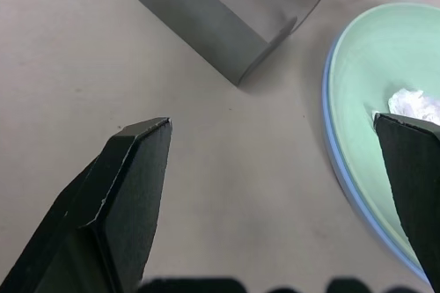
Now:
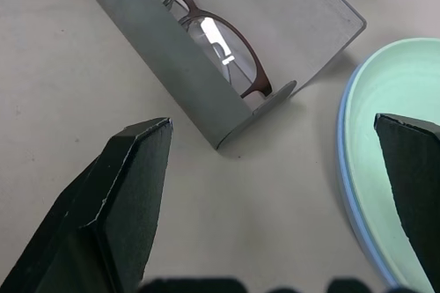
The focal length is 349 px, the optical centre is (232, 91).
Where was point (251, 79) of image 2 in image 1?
moved
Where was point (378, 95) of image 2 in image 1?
[364, 56]
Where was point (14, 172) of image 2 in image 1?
[21, 117]
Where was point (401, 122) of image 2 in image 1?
on the gripper
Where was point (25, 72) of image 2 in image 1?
[28, 28]
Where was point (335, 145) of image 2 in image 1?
[321, 101]
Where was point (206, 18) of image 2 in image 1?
moved
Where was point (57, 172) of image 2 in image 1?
[60, 118]
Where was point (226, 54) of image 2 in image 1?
moved
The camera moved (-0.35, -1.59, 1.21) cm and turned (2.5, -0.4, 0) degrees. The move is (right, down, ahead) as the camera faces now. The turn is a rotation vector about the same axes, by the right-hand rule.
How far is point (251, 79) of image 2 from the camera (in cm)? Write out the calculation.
In image 1: it moved, so can't triangulate
Depth by eye ≈ 18.2 cm
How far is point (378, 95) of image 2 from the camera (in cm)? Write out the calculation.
In image 1: (364, 56)
Lens distortion: small
Without the rotation = (364, 56) rotated by (-2.5, 0.4, 0) degrees = (366, 71)
Shift in y = 71 - 95 = -24 px
Pixels from centre = 71 - 91 = -20 px
Depth = (focal length * move down - pixels from centre * move ahead) / shift = (349 * (-1.59) - (-20) * 1.21) / (-24) = (-554.91 - (-24.2)) / (-24) = -530.71 / (-24) = 22.1 cm
